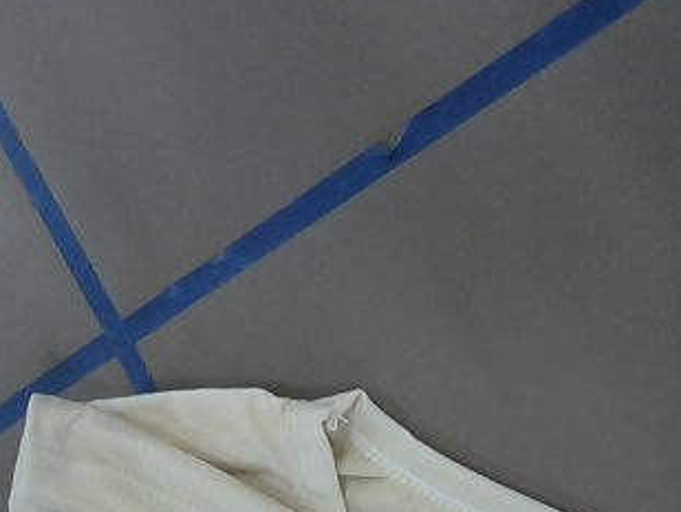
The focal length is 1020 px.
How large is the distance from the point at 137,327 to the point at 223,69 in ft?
0.32

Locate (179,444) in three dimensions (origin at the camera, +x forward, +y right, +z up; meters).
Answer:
(0.354, -0.057, -0.066)

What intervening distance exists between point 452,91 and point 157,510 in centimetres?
18.0

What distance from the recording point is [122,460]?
0.36 metres

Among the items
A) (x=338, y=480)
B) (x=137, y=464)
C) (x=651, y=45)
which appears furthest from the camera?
(x=137, y=464)

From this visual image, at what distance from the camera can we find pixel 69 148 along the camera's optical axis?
1.202 feet

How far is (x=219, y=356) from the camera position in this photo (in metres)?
0.35

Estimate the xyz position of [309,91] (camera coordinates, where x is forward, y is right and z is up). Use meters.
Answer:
(0.321, -0.010, 0.052)

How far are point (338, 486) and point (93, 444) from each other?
0.314 feet

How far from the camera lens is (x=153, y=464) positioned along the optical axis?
357 millimetres

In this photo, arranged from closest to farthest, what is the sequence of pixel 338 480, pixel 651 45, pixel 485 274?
pixel 651 45, pixel 485 274, pixel 338 480

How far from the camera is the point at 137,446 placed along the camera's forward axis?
35.8 centimetres

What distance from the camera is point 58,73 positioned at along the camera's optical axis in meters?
0.36

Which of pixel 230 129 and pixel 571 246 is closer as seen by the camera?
pixel 571 246

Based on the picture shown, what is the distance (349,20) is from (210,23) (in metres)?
0.05

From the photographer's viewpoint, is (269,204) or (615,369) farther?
(269,204)

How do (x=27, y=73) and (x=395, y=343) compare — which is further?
(x=27, y=73)

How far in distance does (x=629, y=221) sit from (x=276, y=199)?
11.0 centimetres

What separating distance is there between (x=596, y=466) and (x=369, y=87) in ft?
0.43

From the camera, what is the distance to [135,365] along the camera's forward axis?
365 millimetres

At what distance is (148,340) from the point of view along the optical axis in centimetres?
36.0

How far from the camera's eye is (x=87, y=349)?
37.4 cm

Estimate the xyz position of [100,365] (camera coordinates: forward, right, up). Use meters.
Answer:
(0.372, -0.089, -0.040)
